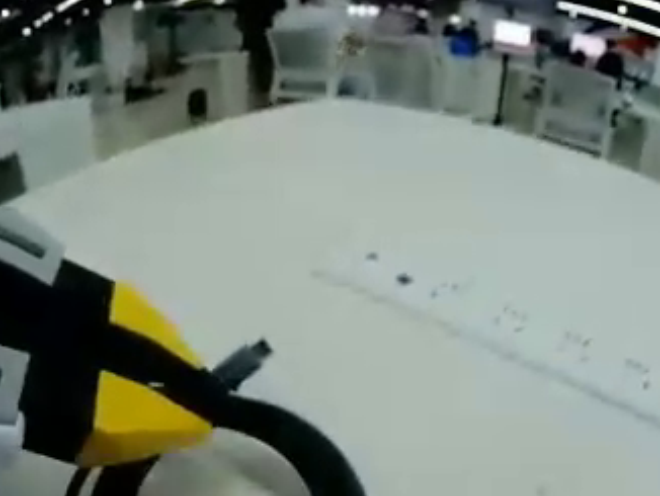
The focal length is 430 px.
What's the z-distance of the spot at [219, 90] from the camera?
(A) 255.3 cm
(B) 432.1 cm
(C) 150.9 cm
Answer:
B
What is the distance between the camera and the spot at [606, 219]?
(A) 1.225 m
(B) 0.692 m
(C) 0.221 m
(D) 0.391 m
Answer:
D
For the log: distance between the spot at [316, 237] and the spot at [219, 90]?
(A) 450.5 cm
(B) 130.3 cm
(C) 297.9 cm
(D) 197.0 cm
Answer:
A
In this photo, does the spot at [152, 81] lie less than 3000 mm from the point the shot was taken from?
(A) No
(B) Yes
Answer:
A
